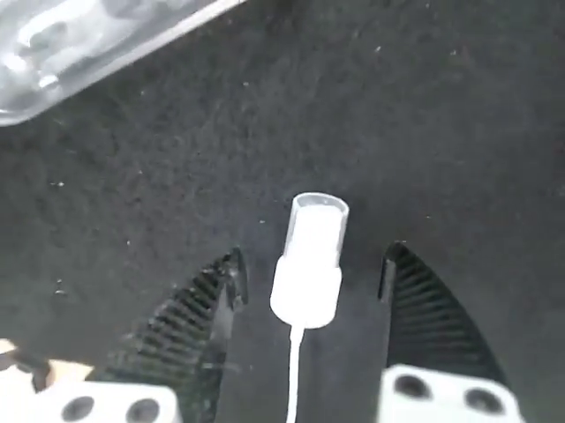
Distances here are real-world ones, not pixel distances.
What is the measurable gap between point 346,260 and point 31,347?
142mm

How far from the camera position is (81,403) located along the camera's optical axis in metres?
0.07

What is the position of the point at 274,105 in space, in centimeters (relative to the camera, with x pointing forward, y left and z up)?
(12.3, 0.5, 3.3)

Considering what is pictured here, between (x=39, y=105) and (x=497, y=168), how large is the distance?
0.14 meters

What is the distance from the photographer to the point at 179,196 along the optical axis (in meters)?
0.14

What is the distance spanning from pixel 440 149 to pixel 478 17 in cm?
3.8

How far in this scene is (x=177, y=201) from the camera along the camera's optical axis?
139 millimetres

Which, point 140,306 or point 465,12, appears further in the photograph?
point 140,306

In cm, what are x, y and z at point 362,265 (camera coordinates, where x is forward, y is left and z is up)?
(14.7, -2.7, -2.0)

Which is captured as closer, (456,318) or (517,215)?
(456,318)

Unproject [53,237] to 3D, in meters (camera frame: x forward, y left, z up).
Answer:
(0.147, 0.087, -0.009)

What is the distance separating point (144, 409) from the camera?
2.88 inches

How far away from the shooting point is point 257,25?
0.374 feet

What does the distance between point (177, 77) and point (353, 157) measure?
0.06 m

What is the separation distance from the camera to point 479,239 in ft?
0.46

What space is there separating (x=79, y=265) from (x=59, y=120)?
5.6 centimetres

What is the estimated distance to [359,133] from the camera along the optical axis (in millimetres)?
126

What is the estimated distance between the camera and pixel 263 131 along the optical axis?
127 millimetres

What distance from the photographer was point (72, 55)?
0.09 metres

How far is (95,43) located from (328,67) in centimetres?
6.2
